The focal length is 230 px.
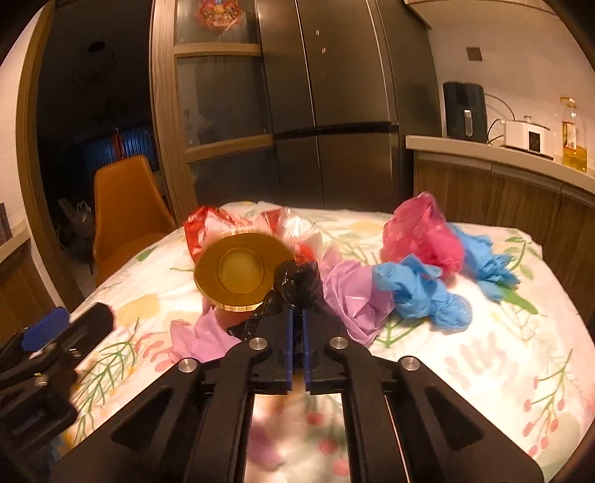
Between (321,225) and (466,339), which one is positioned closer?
(466,339)

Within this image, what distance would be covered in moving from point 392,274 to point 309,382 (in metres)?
0.13

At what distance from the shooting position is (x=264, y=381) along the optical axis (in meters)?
0.07

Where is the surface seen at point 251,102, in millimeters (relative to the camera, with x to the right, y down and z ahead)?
(-257, -808, 1127)

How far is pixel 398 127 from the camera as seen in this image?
69.6 cm

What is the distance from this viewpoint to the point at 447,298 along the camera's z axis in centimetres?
16.2

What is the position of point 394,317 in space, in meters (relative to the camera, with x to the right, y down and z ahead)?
(0.089, 0.068, 0.189)

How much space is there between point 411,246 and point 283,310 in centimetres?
16.5

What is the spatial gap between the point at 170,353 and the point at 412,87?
3.630 feet

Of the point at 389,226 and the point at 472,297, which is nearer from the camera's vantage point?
the point at 472,297

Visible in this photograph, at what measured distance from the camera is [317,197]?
3.578ft

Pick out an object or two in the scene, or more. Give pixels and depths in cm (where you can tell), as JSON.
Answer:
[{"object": "oil bottle", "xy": [573, 137]}, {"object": "dark appliance", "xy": [464, 112], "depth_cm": 69.2}, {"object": "white cooker", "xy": [527, 135]}]

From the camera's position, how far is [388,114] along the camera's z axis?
0.65m

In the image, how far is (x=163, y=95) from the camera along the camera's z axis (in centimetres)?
78.2

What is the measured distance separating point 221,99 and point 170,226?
720 millimetres

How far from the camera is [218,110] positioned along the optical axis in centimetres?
102.2

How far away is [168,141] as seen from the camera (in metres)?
0.88

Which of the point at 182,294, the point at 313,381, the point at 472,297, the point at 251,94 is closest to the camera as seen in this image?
the point at 313,381
